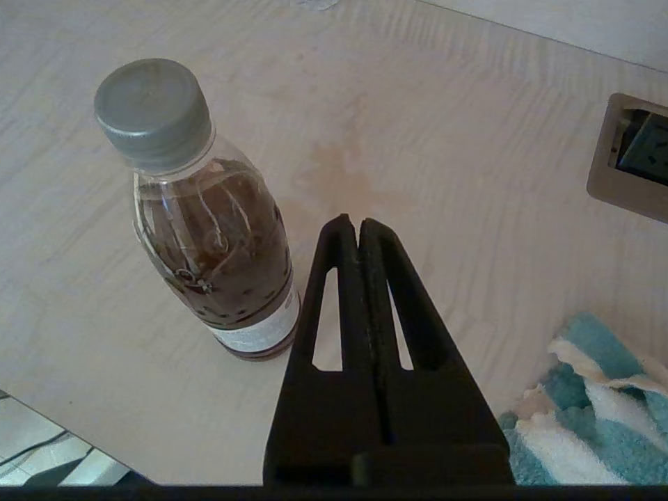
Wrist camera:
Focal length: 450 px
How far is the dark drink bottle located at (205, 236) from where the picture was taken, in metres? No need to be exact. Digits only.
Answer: 0.17
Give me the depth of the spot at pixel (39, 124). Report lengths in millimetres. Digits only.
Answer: 417
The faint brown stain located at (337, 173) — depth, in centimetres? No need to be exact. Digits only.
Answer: 39
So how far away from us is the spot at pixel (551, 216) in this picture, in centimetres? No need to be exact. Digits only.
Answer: 37
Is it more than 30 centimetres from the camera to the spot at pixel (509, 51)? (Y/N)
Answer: Y
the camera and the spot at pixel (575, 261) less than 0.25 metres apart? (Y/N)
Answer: N
